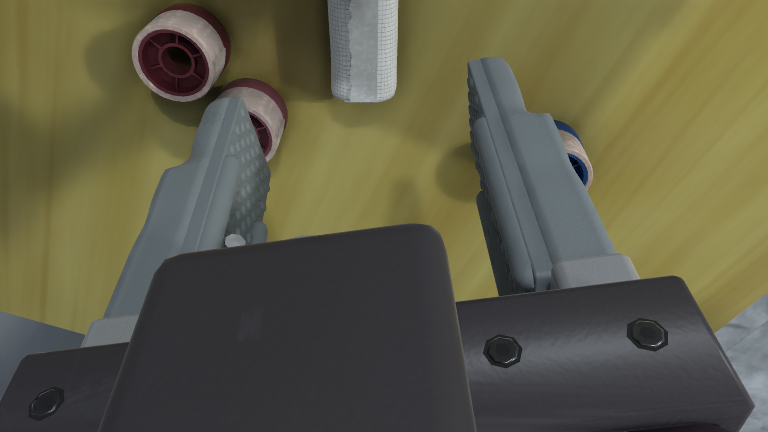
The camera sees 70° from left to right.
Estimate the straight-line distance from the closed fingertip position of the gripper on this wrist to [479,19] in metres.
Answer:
0.103

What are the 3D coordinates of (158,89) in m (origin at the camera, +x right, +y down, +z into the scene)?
(-0.094, -0.053, 0.228)

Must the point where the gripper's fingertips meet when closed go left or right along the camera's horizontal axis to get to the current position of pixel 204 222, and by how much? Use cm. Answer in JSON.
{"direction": "left", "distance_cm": 3.1}

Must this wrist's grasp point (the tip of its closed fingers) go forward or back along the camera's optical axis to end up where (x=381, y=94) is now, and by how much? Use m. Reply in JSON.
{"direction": "forward", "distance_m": 0.071}

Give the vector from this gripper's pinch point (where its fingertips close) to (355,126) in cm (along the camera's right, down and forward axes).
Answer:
(-0.7, -1.6, 10.7)

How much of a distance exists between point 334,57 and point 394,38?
25mm

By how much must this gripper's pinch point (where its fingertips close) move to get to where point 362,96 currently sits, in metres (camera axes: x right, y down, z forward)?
(-0.003, -0.022, 0.071)

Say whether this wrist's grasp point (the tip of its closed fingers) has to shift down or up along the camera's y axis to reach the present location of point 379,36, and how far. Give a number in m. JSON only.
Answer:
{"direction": "up", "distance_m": 0.043}

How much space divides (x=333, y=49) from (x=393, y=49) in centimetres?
2.4

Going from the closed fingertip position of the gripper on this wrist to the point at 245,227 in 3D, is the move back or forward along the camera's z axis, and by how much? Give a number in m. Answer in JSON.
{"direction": "back", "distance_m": 0.021}

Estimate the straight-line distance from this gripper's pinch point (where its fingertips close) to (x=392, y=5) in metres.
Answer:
0.074

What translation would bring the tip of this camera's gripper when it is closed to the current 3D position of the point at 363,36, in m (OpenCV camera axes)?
(-0.002, -0.042, 0.055)

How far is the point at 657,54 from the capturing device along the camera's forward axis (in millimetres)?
235

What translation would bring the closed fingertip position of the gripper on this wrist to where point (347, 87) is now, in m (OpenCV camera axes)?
(-0.009, -0.026, 0.069)

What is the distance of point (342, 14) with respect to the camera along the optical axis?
0.207 meters

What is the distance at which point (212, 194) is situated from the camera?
118mm

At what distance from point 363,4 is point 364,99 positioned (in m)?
0.039

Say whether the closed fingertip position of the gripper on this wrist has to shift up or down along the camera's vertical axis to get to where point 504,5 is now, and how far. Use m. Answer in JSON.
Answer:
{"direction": "up", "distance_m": 0.060}

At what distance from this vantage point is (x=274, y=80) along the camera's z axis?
250mm

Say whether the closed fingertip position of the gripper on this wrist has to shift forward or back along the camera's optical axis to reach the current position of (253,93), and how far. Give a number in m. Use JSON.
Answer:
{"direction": "forward", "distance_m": 0.084}
